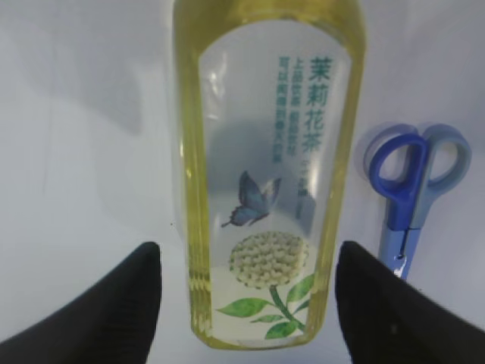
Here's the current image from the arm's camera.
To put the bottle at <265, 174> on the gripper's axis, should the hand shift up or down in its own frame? up
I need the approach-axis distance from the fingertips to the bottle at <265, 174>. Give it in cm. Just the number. 0.6
